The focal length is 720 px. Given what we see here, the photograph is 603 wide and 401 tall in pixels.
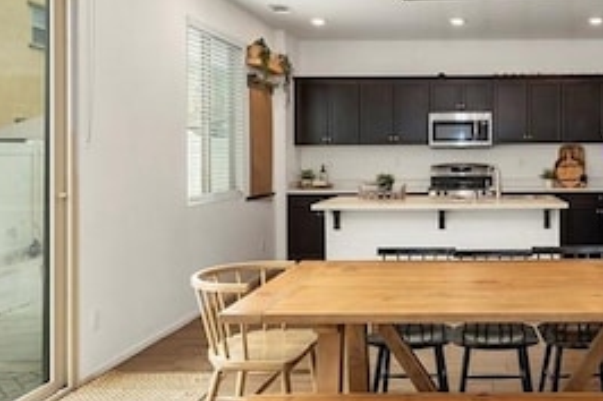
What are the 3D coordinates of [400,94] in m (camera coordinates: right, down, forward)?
(1.11, -1.19, 7.94)

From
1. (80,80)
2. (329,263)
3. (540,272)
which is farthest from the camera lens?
(80,80)

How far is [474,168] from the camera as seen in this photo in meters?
7.95

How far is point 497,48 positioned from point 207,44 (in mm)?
3530

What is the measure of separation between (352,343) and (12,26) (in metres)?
2.36

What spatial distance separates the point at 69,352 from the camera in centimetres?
426

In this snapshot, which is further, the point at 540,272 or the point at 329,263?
the point at 329,263

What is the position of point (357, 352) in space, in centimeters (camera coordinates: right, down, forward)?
(23, 57, 282)

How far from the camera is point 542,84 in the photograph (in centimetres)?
755

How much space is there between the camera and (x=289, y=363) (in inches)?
122

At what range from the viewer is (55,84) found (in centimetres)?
414

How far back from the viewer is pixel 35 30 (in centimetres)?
402

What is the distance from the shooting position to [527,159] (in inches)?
312

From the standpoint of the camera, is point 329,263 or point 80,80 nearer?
point 329,263

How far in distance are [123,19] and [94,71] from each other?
19.9 inches

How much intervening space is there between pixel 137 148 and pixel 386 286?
252 centimetres

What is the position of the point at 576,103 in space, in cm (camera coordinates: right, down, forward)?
(302, -107, 750)

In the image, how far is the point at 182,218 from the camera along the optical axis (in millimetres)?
5529

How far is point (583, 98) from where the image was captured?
24.5ft

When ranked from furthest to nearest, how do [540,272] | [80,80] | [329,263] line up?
[80,80]
[329,263]
[540,272]

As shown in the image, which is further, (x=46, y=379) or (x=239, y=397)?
(x=46, y=379)

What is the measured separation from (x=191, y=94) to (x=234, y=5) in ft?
3.90

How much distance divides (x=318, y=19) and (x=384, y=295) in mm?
4908
